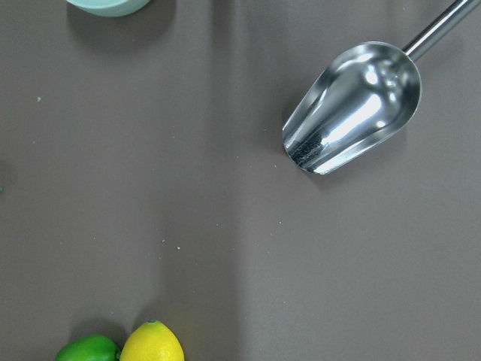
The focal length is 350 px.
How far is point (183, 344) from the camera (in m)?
0.392
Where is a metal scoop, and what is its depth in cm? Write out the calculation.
Position in the image: (353, 110)
Endpoints: (352, 48), (416, 109)
Apparent size = sqrt((416 - 352)**2 + (109 - 48)**2) = 88 px
True size ~ 9.0 cm
Depth = focal length * true size / apparent size = 350 * 9.0 / 88 = 35.8 cm
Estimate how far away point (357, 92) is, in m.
0.367
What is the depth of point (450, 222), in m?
0.374
